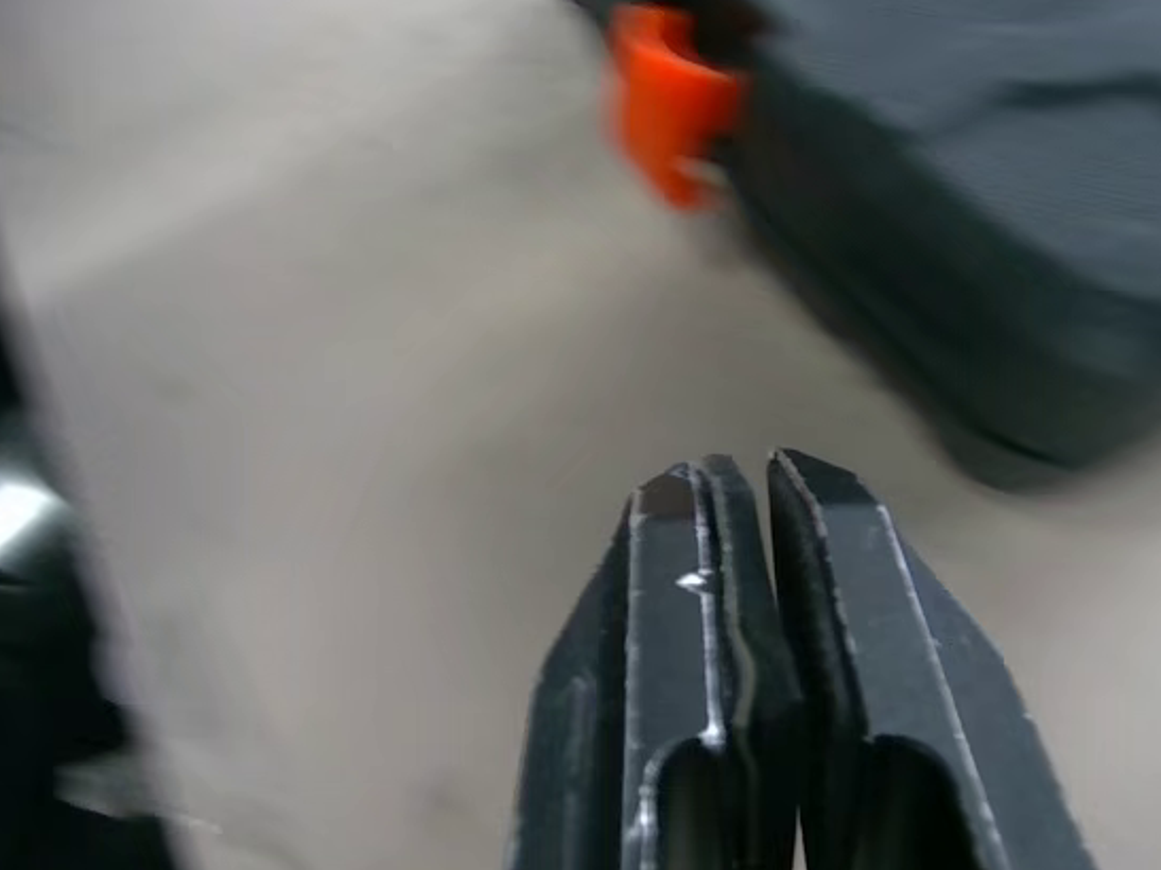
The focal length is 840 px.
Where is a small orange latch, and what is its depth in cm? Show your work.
Pixel: (676, 105)
Endpoints: (677, 11), (677, 206)
Size in pixels = 206 - 11 = 195 px
Actual size: about 4.4 cm
Distance = focal length * actual size / size in pixels = 840 * 4.4 / 195 = 19.0 cm
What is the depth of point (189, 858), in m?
0.17
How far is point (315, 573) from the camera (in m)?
0.20
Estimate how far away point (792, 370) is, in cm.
20.4
